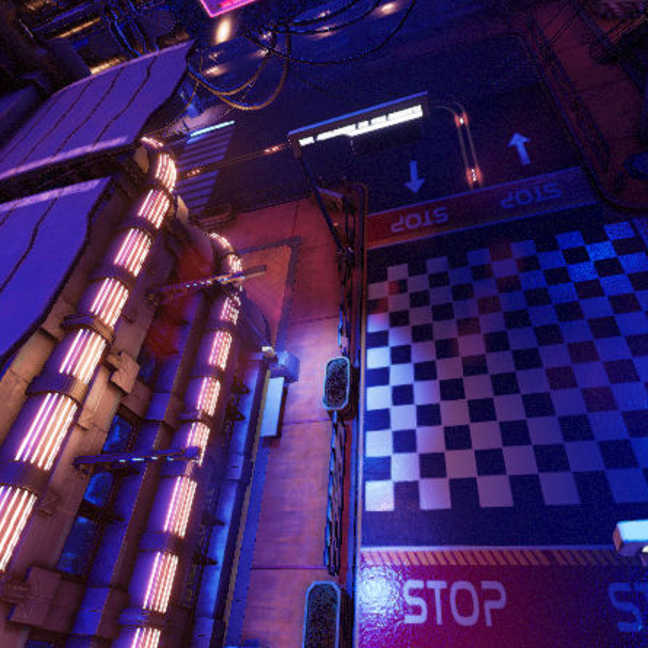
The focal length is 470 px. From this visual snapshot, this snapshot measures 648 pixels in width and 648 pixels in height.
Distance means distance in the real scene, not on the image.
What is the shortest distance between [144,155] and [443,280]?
12.8 m

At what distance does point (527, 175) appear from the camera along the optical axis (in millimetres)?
22426

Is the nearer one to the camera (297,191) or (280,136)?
(297,191)

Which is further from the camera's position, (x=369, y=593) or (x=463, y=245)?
(x=463, y=245)

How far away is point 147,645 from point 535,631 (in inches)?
375

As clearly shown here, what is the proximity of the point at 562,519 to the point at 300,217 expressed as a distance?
19171 millimetres

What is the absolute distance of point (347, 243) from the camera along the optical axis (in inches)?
931

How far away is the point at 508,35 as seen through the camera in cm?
3130

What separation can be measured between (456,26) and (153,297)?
30495mm

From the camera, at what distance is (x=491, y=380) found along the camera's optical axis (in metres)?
16.8

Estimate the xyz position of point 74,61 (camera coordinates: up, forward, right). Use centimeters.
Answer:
(715, 1238, -677)

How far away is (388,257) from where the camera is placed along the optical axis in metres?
22.4

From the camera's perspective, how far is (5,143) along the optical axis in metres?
9.81

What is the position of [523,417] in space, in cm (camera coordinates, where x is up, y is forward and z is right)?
(-307, 1565, 665)

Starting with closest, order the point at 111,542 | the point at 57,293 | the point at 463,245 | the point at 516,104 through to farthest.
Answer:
the point at 57,293
the point at 111,542
the point at 463,245
the point at 516,104

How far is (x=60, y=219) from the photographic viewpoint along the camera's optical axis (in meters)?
6.42

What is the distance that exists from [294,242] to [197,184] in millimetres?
12783

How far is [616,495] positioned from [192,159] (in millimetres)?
34603

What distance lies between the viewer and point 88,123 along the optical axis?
852 cm

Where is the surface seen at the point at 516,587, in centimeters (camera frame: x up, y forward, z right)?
(-715, 1303, 524)

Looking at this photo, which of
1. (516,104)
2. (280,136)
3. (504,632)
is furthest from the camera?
(280,136)

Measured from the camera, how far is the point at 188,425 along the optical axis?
45.7ft
